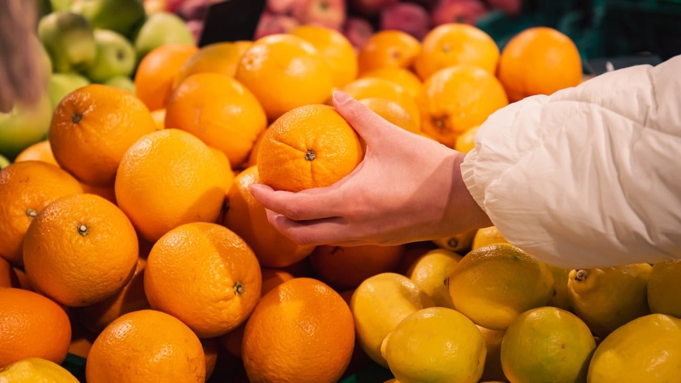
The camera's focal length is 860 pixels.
From end to end, how long is the orange located at (146,351), in millimetres? Roughly is fine.
Answer:
Roughly 74 mm.
Give your best guess for how wide the lemon located at (498,284) is. (in millimetres) Roughly is fine.
Answer:
Roughly 58 mm.
Which sits in front relative to the camera, the green apple located at (160,33) or the orange located at (146,351)?
Answer:
The orange.
Depth reading at the lemon located at (498,284), in millimetres? Roughly is fine.
Answer:
Roughly 576 mm.
